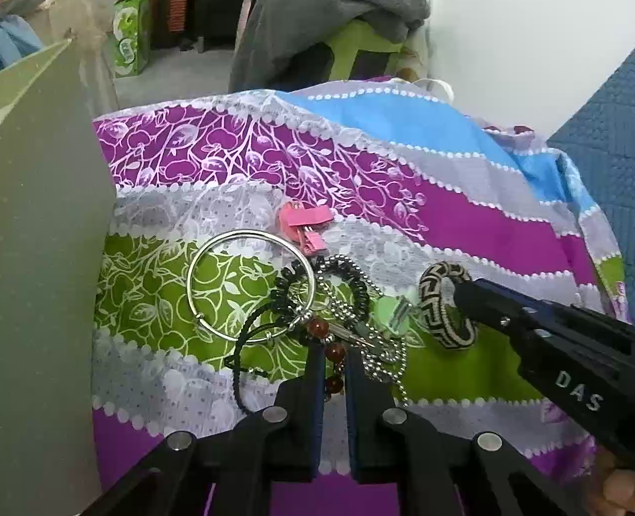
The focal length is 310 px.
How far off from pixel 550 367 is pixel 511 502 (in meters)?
0.061

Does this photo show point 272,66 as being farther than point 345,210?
Yes

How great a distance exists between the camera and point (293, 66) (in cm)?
61.1

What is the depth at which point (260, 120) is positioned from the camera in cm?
20.7

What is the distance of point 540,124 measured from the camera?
36.9 cm

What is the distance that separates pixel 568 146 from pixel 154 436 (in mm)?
472

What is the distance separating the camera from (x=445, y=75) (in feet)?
1.992

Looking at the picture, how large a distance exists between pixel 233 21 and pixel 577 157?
1402 millimetres

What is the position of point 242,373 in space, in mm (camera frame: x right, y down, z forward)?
(-35, 52, 132)

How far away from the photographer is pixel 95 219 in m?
0.133

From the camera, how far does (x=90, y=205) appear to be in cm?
12.4

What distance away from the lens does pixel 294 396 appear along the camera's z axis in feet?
0.280

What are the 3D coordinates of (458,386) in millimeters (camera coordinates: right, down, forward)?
(81, 74, 154)

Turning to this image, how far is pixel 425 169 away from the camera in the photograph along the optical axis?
245 mm

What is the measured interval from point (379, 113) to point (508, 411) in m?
0.276

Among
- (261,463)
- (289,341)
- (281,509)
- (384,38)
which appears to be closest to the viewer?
(261,463)

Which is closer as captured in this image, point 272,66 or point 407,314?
point 407,314
